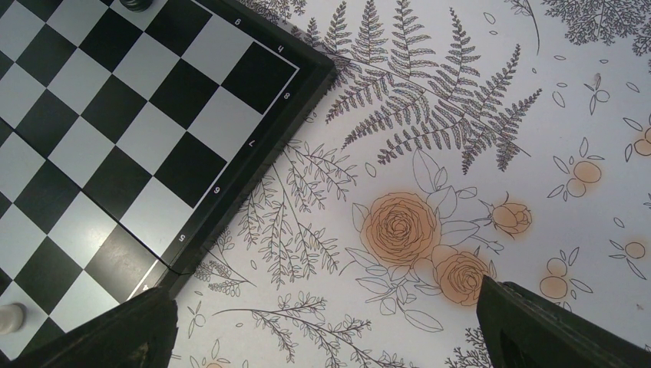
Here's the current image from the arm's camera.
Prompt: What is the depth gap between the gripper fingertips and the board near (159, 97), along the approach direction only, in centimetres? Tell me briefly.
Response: For the fingertips to be even with the board near (159, 97), the arm must advance 11.9cm.

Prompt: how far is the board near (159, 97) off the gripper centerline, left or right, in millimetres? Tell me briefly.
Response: Taken left-right from the claw, the board near (159, 97) is located 102mm to the left.

